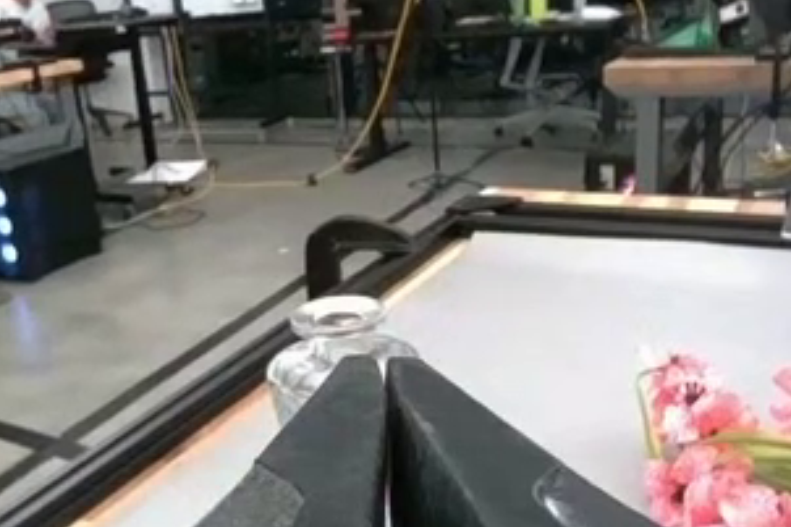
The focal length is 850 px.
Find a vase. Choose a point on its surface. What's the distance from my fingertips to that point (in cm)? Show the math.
Where the fingertips would meet: at (380, 400), depth ≈ 11.0 cm
Vase: at (336, 323), depth ≈ 39.3 cm
Forward = object depth − fingertip depth = 39.3 − 11.0 = 28.3 cm
Right of the fingertips ≈ 0.6 cm
Down from the fingertips ≈ 1.4 cm
Straight-line distance = √(forward² + right² + down²) = √(28.3² + 0.6² + 1.4²) = 28.3 cm
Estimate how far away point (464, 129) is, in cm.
484.0
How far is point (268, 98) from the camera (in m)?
5.393
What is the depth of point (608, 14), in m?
4.188
